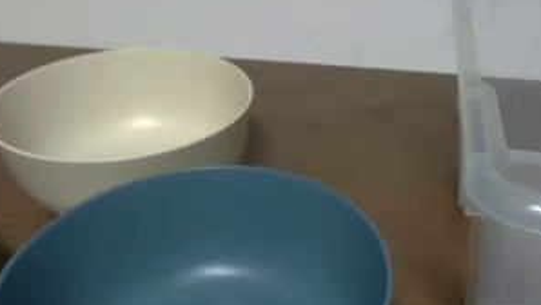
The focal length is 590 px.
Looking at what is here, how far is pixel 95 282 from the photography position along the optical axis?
0.324 metres

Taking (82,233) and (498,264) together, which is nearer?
(498,264)

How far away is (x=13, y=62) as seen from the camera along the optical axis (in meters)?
0.633

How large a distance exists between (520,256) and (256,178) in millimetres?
169

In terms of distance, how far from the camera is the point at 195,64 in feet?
1.532

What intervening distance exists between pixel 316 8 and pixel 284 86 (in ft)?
0.275

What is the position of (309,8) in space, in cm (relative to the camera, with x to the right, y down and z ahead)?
(3.9, -13.9, 57.5)

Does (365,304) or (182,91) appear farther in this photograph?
(182,91)

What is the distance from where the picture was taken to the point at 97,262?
32.5cm

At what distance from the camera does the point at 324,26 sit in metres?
0.580

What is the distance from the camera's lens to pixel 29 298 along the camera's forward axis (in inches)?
11.38

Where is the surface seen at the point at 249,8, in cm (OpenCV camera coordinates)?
(-1.8, -14.0, 59.1)

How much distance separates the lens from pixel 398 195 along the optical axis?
40.9cm

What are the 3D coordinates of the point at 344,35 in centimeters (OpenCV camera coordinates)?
(7.4, -11.5, 58.0)

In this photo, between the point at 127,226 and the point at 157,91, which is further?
the point at 157,91

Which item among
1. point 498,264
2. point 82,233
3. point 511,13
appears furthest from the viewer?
point 511,13

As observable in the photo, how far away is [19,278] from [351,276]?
152 millimetres

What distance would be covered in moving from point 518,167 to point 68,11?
46.9 cm

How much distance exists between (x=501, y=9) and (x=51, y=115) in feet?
1.075

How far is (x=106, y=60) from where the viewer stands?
1.560 ft

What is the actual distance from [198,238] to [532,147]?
0.253 metres

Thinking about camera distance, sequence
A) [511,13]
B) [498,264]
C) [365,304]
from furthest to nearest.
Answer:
[511,13]
[365,304]
[498,264]

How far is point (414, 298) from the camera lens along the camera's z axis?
324 millimetres
